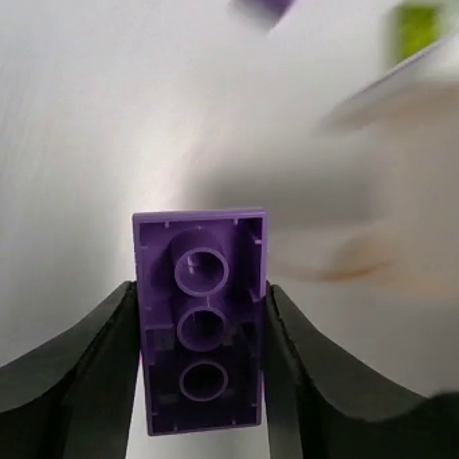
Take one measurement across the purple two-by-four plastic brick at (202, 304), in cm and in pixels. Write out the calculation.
Real size ≈ 6.0 cm
Opposite edges: (199, 213), (208, 429)
Apparent size = √((208 − 199)² + (429 − 213)²) = 216 px
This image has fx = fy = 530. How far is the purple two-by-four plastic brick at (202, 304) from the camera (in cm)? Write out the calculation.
Depth = focal length × real size ÷ apparent size = 530 × 6.0 ÷ 216 = 14.7 cm
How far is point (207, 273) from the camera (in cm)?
13.6
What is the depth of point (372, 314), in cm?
40.2
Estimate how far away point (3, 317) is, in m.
0.34
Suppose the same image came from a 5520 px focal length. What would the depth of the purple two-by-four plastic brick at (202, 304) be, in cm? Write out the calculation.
Depth = focal length × real size ÷ apparent size = 5520 × 6.0 ÷ 216 = 153.3 cm
